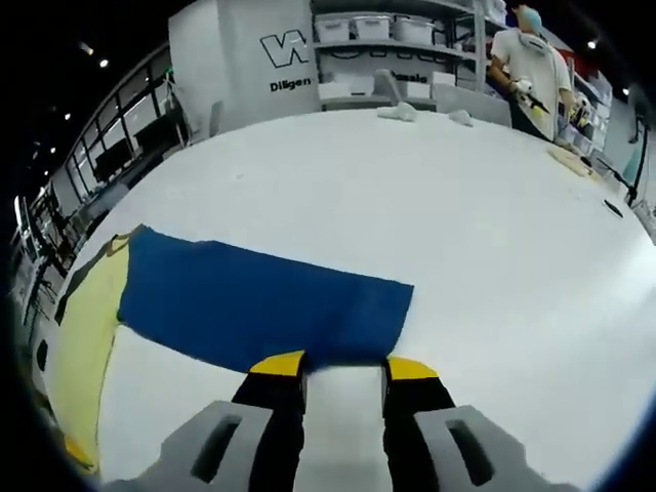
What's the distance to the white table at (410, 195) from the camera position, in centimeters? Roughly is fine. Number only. 24
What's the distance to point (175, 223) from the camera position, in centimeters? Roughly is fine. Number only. 26
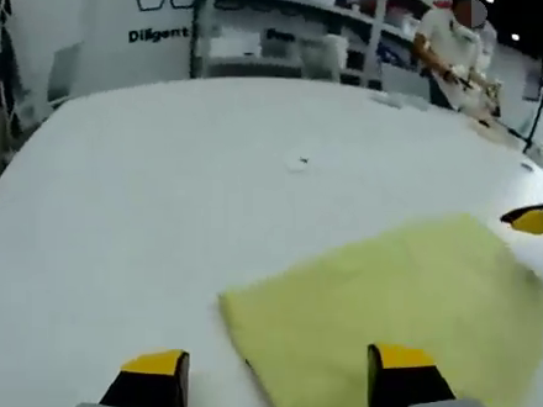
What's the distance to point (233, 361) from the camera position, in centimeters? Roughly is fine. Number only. 14
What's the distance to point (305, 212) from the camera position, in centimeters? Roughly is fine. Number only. 26
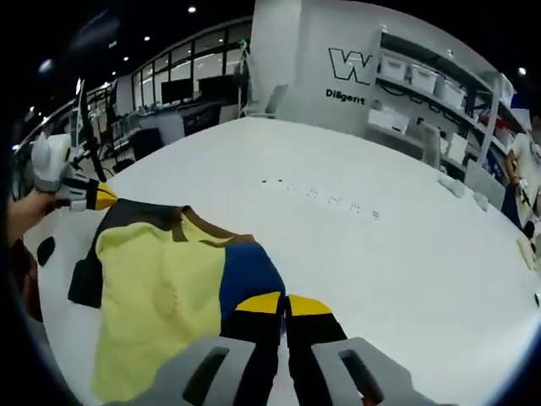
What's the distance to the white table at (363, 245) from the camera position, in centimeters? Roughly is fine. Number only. 25
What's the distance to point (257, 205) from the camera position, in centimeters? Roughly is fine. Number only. 30
